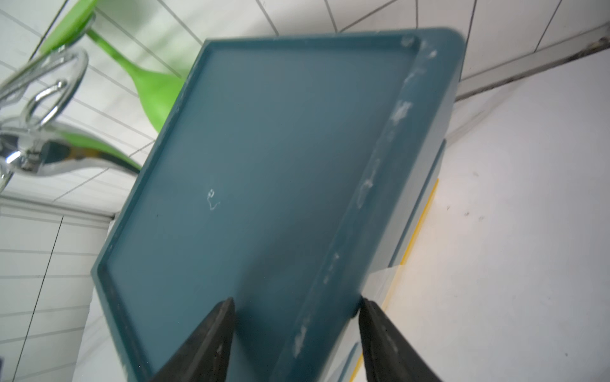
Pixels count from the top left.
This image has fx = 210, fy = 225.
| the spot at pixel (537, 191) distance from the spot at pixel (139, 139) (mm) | 580 |
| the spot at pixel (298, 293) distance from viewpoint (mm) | 87 |
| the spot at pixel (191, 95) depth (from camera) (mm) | 181 |
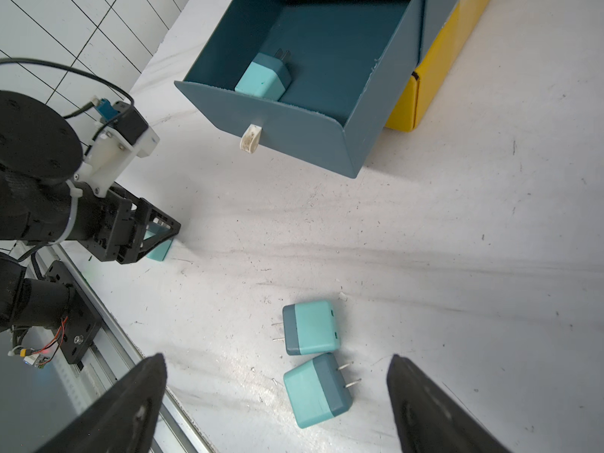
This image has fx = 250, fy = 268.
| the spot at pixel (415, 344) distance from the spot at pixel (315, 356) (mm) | 88 |
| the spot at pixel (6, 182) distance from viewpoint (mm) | 159 |
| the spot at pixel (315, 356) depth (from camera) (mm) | 243 |
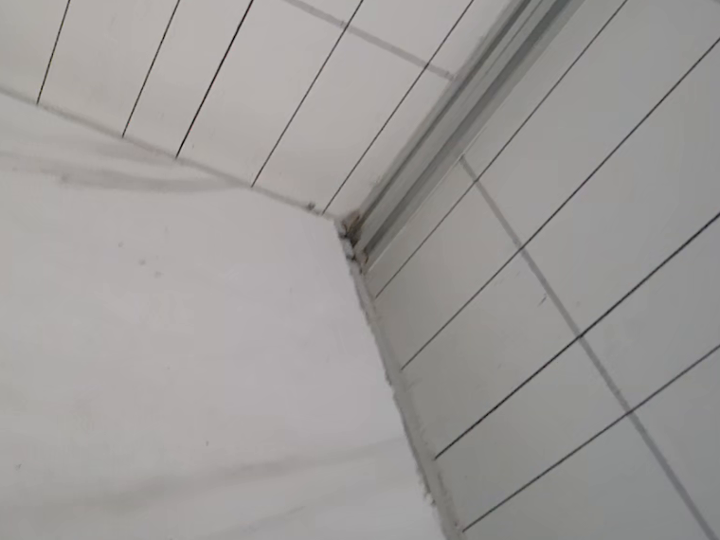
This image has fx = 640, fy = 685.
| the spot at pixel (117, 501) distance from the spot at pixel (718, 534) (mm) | 318 |
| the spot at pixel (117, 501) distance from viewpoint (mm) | 277 |
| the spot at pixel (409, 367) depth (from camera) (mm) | 582 |
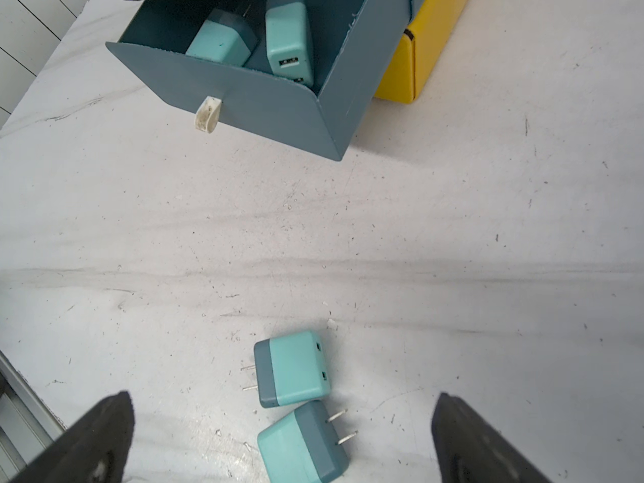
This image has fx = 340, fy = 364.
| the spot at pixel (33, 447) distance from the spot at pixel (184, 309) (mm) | 187 |
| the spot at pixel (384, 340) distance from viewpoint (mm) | 251 |
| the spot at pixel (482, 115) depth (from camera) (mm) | 285 |
